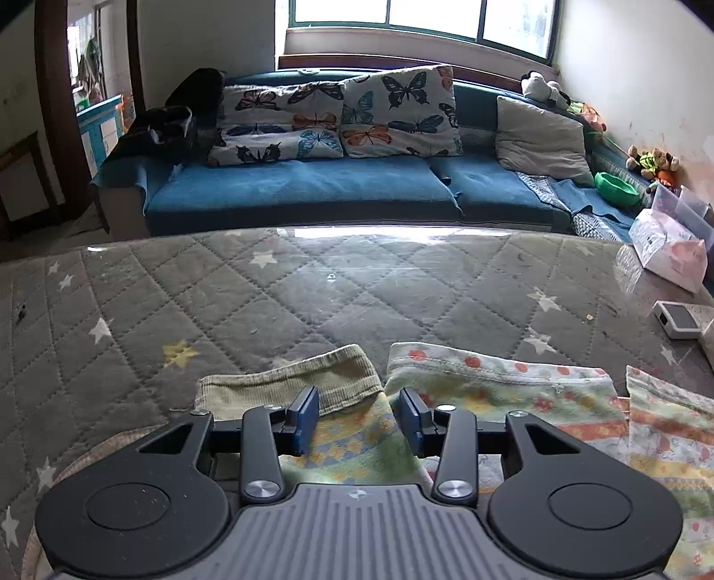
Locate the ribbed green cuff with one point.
column 285, row 387
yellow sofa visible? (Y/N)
N
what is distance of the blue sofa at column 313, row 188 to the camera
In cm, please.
106
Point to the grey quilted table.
column 313, row 303
